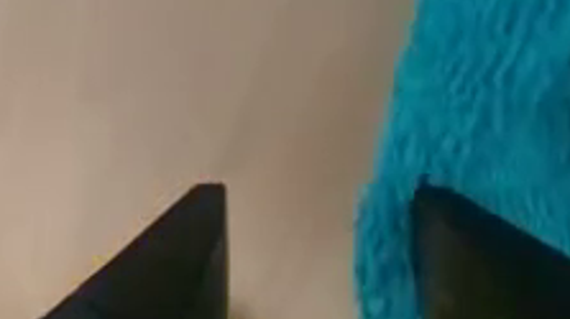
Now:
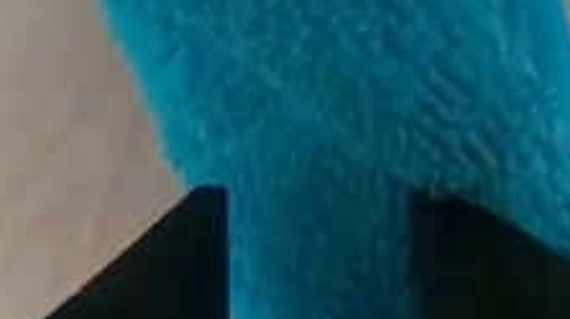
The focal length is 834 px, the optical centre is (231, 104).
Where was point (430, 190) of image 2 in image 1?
moved
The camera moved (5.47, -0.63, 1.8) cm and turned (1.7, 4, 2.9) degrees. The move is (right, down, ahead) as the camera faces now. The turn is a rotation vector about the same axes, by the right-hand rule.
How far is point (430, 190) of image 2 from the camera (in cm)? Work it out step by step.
Same point in image 1: it moved, so can't triangulate
Depth by eye ≈ 10.4 cm
